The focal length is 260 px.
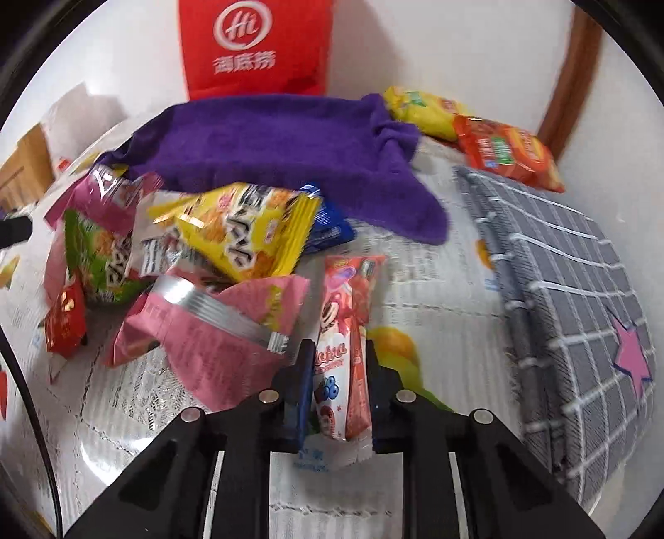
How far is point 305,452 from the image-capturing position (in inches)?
3.89

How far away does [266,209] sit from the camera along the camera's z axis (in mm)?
111

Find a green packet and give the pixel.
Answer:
(100,257)

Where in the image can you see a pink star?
[631,354]

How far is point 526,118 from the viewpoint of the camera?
34.9cm

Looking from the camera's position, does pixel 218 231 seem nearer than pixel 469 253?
Yes

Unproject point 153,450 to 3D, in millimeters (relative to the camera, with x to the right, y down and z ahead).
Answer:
(-52, 48, 46)

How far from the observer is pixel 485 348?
0.463 feet

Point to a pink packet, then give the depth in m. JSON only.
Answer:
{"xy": [216, 326], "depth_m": 0.088}

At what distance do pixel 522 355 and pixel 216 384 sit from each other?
0.573 feet

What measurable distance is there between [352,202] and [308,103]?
219 mm

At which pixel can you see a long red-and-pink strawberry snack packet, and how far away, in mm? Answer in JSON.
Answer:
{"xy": [345, 332], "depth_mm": 107}

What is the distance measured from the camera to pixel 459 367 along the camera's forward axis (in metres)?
0.13

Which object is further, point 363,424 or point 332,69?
point 332,69

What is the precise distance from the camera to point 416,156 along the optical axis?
0.27 m

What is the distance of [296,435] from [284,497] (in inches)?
2.35

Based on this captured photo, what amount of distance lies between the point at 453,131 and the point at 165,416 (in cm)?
45.2

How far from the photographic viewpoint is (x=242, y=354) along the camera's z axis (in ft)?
0.31

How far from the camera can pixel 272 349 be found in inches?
4.26

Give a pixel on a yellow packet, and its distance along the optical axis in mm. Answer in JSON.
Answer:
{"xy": [249, 231], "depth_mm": 112}

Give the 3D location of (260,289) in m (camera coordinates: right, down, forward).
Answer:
(-0.034, 0.003, 0.111)

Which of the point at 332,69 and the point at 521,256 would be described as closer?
the point at 521,256
